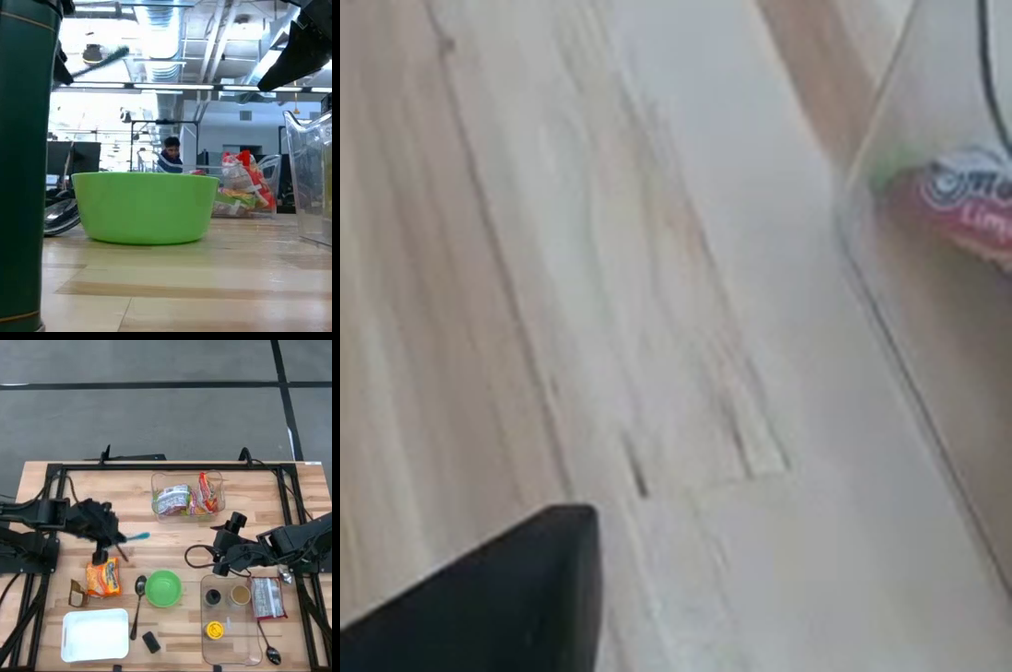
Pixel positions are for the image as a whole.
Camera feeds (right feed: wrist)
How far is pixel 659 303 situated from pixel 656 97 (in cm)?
6.9

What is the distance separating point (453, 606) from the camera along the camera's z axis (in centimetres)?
8.5

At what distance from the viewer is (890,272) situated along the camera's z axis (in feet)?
1.15

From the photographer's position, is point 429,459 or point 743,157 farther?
point 743,157

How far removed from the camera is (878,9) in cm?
41.0

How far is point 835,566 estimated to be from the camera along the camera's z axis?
303mm

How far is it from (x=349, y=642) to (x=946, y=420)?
0.873 feet

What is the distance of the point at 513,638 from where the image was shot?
0.08 meters

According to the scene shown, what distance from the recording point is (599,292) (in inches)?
12.85

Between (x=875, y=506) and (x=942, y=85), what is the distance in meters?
0.10

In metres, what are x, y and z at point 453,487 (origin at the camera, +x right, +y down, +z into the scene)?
(-0.048, 0.033, 0.290)

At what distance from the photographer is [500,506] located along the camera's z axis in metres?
0.29

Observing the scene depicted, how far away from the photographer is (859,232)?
0.35 m

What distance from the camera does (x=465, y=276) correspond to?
32.0cm

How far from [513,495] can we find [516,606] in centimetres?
20.9

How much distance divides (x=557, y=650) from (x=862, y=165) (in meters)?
0.28

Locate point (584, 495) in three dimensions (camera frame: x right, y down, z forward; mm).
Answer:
(-20, 36, 297)

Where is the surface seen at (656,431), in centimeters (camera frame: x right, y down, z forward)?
(-0.4, 2.3, 31.0)
